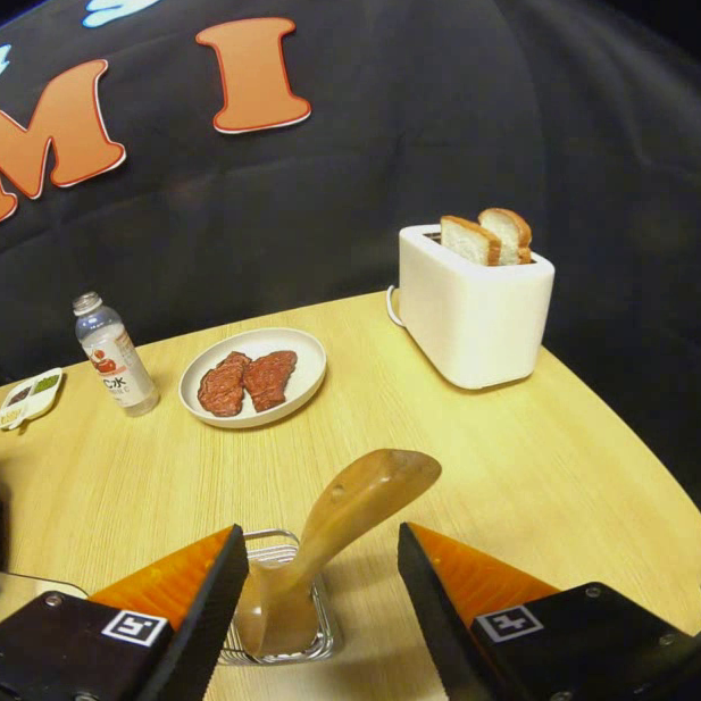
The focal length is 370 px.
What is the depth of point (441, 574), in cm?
9.9
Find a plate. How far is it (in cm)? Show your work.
Pixel: (266, 340)
Endpoints: (181, 402), (325, 354)
Size in pixels = √((325 - 181)² + (402 - 354)²) = 152 px
True size ≈ 19.6 cm
Depth = focal length · true size / size in pixels = 370 · 19.6 / 152 = 47.7 cm
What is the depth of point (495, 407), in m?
0.366
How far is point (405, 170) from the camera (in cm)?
51.9
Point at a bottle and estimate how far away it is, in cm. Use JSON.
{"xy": [100, 328], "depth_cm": 38.6}
